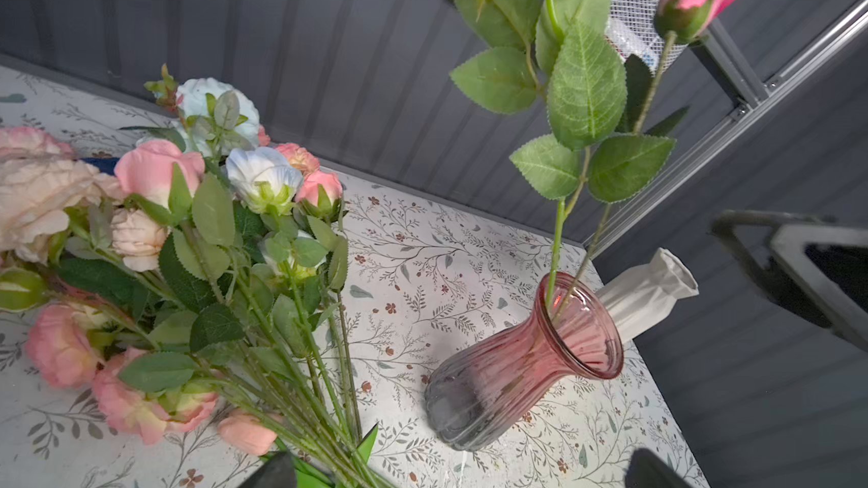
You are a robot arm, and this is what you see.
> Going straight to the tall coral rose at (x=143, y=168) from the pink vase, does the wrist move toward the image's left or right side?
left
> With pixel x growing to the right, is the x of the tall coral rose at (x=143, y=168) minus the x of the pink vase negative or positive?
negative
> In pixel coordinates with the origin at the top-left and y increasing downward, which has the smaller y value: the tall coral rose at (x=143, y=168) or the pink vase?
the tall coral rose
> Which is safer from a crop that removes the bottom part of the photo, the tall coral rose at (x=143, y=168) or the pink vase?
the tall coral rose
